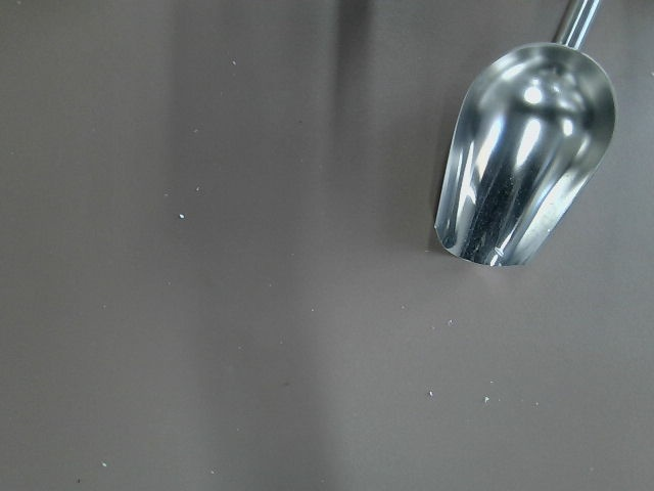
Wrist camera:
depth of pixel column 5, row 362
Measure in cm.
I'd estimate 36.2 cm.
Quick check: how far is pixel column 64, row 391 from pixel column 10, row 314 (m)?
roughly 0.072 m
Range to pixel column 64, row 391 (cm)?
Around 36.1 cm.
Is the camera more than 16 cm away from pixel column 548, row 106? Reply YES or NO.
YES
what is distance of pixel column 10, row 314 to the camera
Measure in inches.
Approximately 14.2 in.
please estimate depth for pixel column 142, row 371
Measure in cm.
The depth is 35.8 cm.
